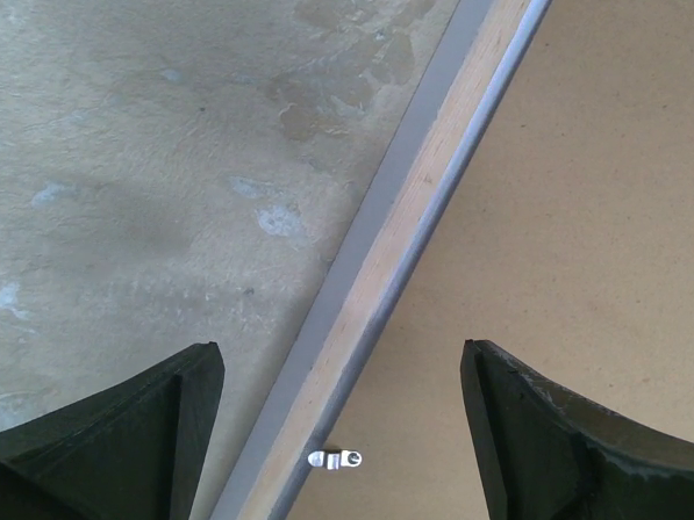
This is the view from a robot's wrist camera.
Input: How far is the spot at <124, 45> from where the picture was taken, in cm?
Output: around 15.0 centimeters
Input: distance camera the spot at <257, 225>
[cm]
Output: around 18.7 centimeters
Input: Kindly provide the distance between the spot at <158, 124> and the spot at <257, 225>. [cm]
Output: around 4.8 centimeters
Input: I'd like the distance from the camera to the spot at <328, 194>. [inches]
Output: around 7.6 inches
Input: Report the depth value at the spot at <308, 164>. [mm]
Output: around 186 millimeters
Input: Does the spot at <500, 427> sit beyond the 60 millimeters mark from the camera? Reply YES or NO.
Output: YES
